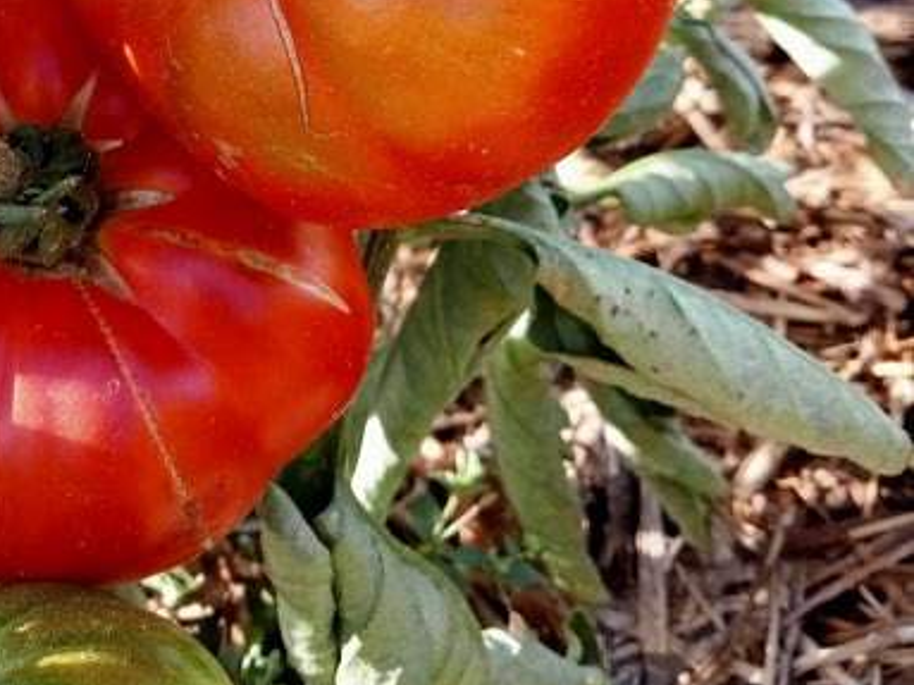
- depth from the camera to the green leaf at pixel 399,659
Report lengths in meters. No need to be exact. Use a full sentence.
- The camera is separated from the green leaf at pixel 399,659 by 0.40m.
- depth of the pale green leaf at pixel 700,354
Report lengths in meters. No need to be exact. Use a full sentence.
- The camera is separated from the pale green leaf at pixel 700,354 by 0.41m.
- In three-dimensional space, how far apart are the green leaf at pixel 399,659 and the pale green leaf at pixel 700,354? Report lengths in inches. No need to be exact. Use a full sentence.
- The estimated distance from the pale green leaf at pixel 700,354 to the green leaf at pixel 399,659 is 3in.
